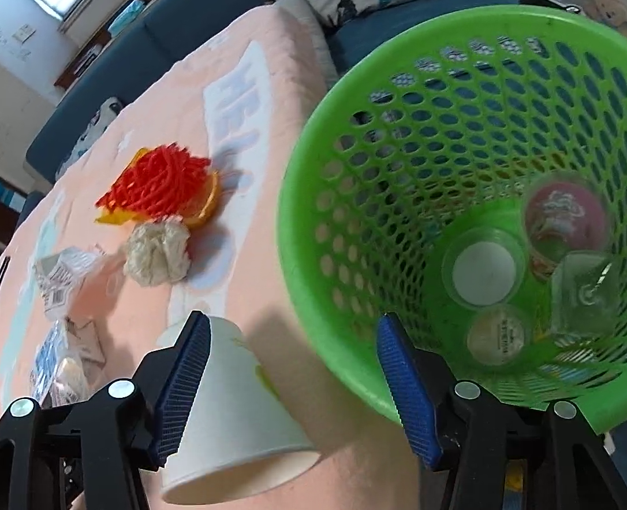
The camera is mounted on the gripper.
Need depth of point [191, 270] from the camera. 26.3 centimetres.
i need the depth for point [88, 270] 28.8 centimetres.
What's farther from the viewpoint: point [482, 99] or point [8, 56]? Point [8, 56].
